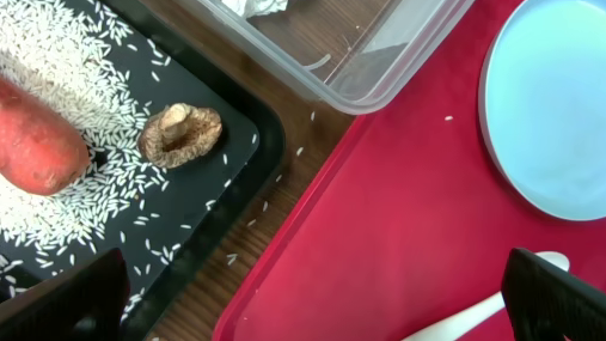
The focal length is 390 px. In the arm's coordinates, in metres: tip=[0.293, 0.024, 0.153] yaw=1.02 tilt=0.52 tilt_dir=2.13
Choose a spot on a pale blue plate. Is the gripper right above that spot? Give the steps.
Pale blue plate: at (579, 89)
Where the gripper would land: (256, 185)
Gap right in the picture ≈ 0.261 m
Gap up in the picture ≈ 0.072 m
Picture right, in the arm's axes = (cos(yaw), sin(yaw)) = (cos(1.02), sin(1.02)) = (0.523, 0.852)
Picture up, in the arm's axes = (-sin(yaw), cos(yaw)) = (-0.852, 0.523)
Move = gap right × picture right + gap up × picture up = 0.261 × (0.523, 0.852) + 0.072 × (-0.852, 0.523) = (0.075, 0.260) m
Goal = tip + move = (0.293, 0.024) + (0.075, 0.260) = (0.368, 0.284) m
Distance to move = √(0.075² + 0.260²) = 0.271 m
Lined up (within 0.02 m)? 0.271 ≥ 0.02, so no
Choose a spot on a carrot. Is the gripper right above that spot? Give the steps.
Carrot: at (32, 146)
Where the gripper would land: (256, 185)
Gap right in the picture ≈ -0.112 m
Gap up in the picture ≈ 0.025 m
Picture right, in the arm's axes = (cos(yaw), sin(yaw)) = (cos(1.02), sin(1.02)) = (0.523, 0.852)
Picture up, in the arm's axes = (-sin(yaw), cos(yaw)) = (-0.852, 0.523)
Move = gap right × picture right + gap up × picture up = -0.112 × (0.523, 0.852) + 0.025 × (-0.852, 0.523) = (-0.080, -0.082) m
Goal = tip + move = (0.293, 0.024) + (-0.080, -0.082) = (0.213, -0.058) m
Distance to move = √((-0.080)² + (-0.082)²) = 0.115 m
Lined up (within 0.02 m)? 0.115 ≥ 0.02, so no
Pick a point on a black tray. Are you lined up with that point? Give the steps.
Black tray: at (207, 86)
Where the gripper would land: (256, 185)
Gap right in the picture ≈ -0.031 m
Gap up in the picture ≈ 0.062 m
Picture right, in the arm's axes = (cos(yaw), sin(yaw)) = (cos(1.02), sin(1.02)) = (0.523, 0.852)
Picture up, in the arm's axes = (-sin(yaw), cos(yaw)) = (-0.852, 0.523)
Move = gap right × picture right + gap up × picture up = -0.031 × (0.523, 0.852) + 0.062 × (-0.852, 0.523) = (-0.069, 0.006) m
Goal = tip + move = (0.293, 0.024) + (-0.069, 0.006) = (0.224, 0.030) m
Distance to move = √((-0.069)² + 0.006²) = 0.069 m
Lined up (within 0.02 m)? 0.069 ≥ 0.02, so no
